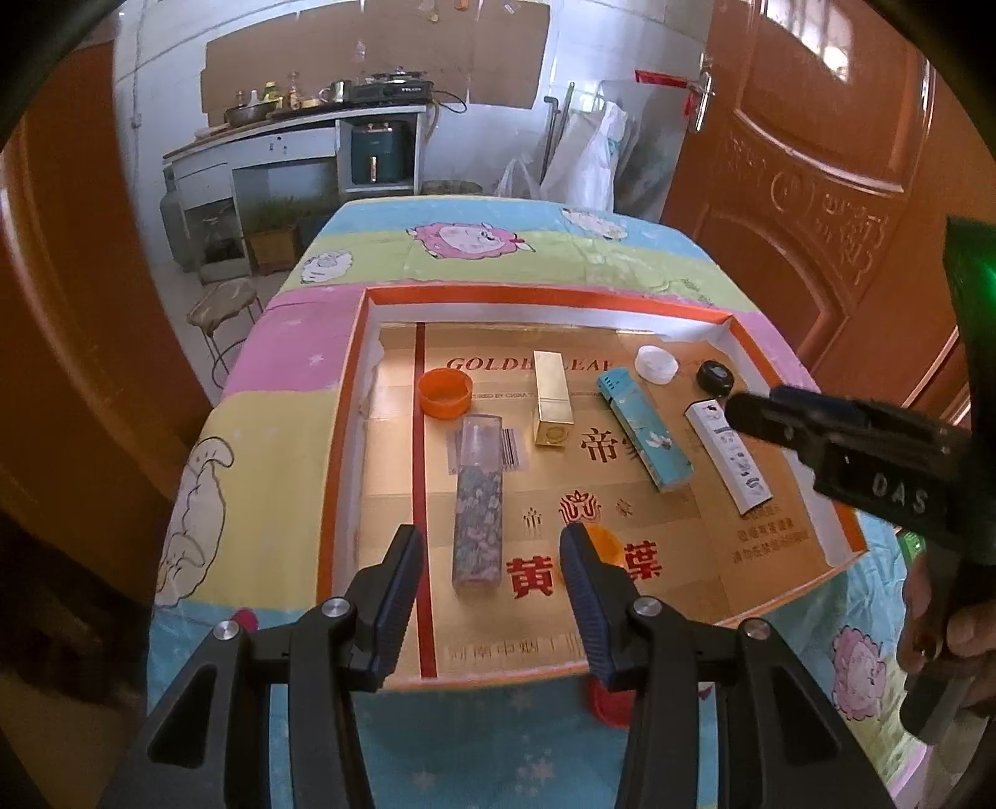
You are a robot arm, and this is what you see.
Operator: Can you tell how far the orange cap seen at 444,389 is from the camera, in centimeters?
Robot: 21.5 centimeters
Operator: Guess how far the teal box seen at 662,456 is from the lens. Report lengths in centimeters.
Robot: 19.2 centimeters
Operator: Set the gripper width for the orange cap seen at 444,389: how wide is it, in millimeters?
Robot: 29 millimeters
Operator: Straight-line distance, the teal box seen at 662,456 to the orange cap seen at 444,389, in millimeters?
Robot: 127 millimeters
